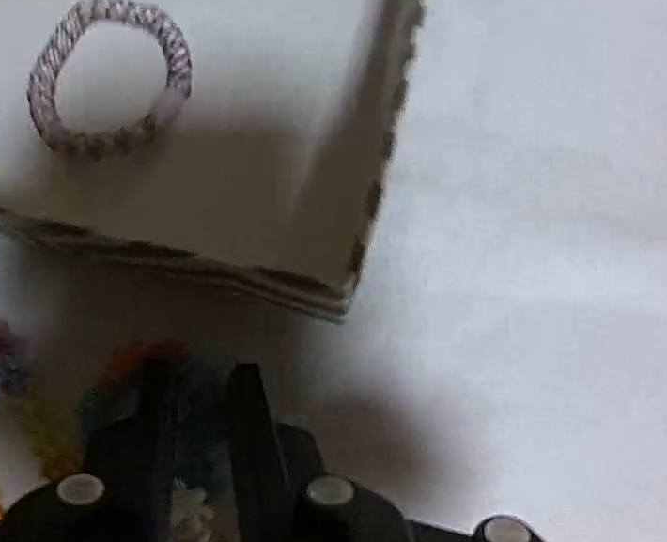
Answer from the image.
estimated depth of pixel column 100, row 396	125 mm.
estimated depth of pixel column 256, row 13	165 mm.
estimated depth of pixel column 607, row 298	141 mm.
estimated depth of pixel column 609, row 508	125 mm.
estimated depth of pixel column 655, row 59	163 mm.
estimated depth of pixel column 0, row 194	148 mm.
